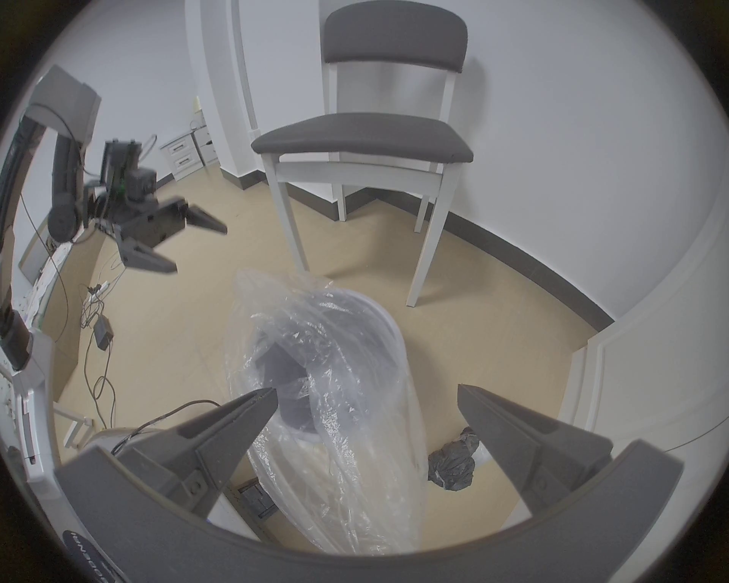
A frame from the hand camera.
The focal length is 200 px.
Input: What's the depth of point [313, 154] in this frame in millimeters?
Output: 656 mm.
Input: In terms of depth, which comes first from the camera: point [462, 453] or point [205, 369]?
Output: Point [462, 453].
Input: Which has the larger distance to the camera, point [428, 409] or point [245, 410]?
Output: Point [428, 409].
Input: What is the depth value of point [268, 258] in millimeters?
Output: 711 mm.
Input: Guess how far point [417, 325] is from the lens. In millimeters, please.
Output: 552 mm.
